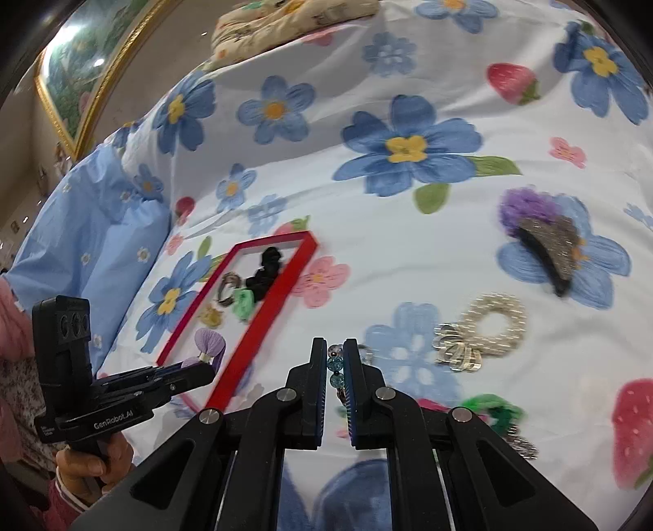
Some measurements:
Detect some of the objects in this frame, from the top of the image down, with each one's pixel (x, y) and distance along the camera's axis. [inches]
- black scrunchie: [259, 284]; 13.8 in
- green hair tie: [243, 304]; 13.5 in
- pearl bracelet: [458, 345]; 7.4 in
- red box: [248, 346]; 10.8 in
- green hair tie: [504, 413]; 4.9 in

